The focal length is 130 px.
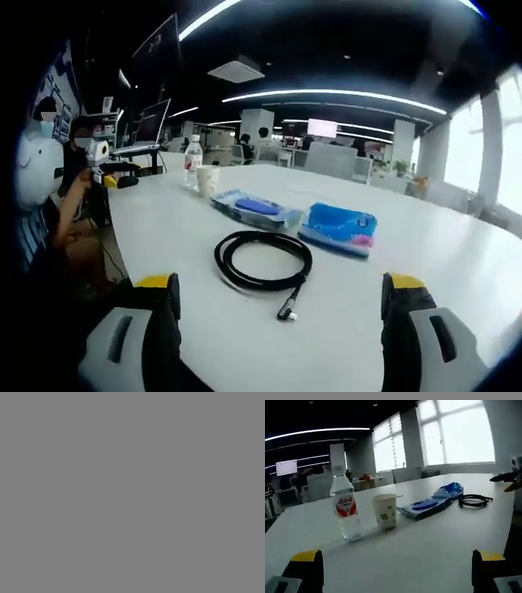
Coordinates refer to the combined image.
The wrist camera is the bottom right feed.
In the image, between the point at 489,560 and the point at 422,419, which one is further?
the point at 422,419

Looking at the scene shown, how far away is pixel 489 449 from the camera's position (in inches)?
68.45

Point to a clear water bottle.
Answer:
(347, 505)

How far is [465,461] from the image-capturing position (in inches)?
86.91

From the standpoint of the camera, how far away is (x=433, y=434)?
8.804ft

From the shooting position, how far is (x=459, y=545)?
207 millimetres

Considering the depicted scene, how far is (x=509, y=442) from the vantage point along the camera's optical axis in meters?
1.36

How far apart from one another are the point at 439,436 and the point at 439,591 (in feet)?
9.81

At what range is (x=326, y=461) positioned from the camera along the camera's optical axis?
5.32 metres

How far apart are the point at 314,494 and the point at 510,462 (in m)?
2.83

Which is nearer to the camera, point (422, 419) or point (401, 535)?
point (401, 535)

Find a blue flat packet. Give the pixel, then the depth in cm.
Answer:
(421, 506), 44.0 cm

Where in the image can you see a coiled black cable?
(474, 499)

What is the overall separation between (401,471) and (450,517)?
169.1 centimetres

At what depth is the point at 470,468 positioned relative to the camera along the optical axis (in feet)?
6.97

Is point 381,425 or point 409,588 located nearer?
point 409,588

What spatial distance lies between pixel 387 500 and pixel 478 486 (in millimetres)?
639

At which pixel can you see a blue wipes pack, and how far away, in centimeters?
(452,488), 56.0 centimeters

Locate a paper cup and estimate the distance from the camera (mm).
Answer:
(386, 511), 330 mm

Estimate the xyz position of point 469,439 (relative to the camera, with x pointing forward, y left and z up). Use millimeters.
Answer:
(1999, -1429, 1072)

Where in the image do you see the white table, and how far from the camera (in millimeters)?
(409,550), 227 millimeters

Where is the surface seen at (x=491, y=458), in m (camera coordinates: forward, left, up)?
(1.749, -1.700, 0.651)

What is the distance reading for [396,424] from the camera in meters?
3.63
